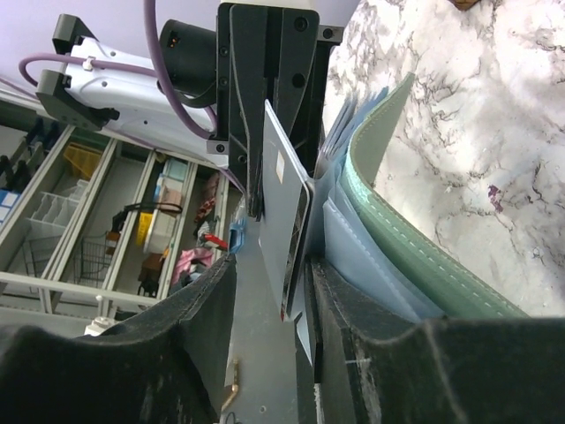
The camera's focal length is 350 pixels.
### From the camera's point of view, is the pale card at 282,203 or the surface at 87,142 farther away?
The surface at 87,142

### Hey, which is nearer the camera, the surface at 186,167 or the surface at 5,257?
The surface at 5,257

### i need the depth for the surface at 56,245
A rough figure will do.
About 2.2 m

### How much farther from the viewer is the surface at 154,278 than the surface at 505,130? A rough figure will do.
About 2.1 m

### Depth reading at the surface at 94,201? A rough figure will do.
About 2.4 m

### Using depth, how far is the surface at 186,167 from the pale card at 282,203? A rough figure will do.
About 2.9 m

